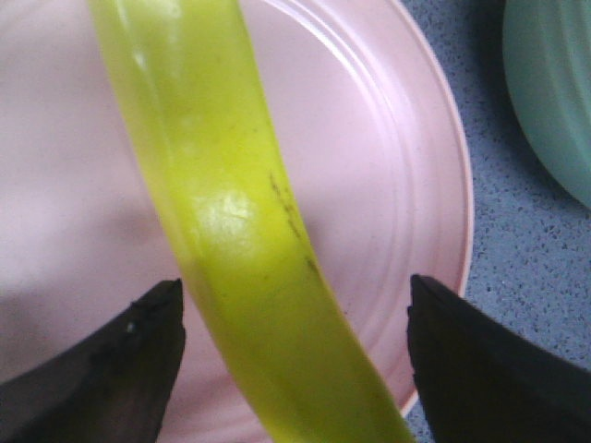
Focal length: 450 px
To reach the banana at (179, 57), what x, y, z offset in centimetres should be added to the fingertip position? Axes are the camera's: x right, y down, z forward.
-2.9, -7.0, -0.1

